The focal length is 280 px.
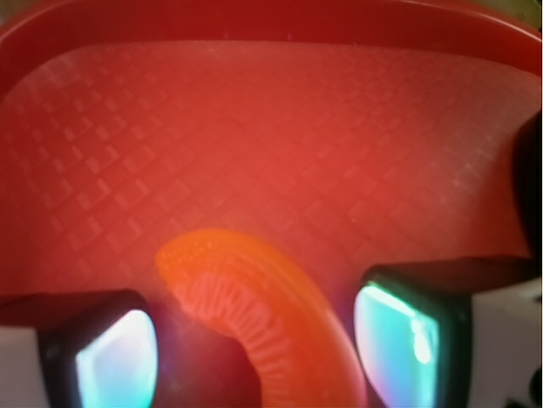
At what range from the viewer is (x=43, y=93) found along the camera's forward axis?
93 millimetres

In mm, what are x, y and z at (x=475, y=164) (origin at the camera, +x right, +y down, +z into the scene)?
(73, -15, 89)

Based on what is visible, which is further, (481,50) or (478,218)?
(481,50)

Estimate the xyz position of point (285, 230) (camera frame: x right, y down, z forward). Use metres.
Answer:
(0.008, 0.006, 0.080)

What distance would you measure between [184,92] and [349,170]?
2.40 inches

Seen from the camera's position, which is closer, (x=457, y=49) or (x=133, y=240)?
(x=133, y=240)

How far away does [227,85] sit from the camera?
0.097 metres

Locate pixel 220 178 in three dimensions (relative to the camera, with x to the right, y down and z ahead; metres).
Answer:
(-0.011, -0.009, 0.085)

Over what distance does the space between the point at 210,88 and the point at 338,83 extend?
45 mm

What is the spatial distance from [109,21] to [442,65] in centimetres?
12.8

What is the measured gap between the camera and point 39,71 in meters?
0.096

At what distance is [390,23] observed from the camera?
100 millimetres

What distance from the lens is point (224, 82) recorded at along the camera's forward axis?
0.097m

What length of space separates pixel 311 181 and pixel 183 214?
0.039 metres

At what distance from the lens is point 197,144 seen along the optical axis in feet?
0.289

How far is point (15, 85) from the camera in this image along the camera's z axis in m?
0.093

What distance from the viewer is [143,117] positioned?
0.298ft

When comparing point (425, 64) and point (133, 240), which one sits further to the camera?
point (425, 64)

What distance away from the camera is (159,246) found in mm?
77

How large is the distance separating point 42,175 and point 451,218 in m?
0.126

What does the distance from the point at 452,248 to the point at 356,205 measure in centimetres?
3.1
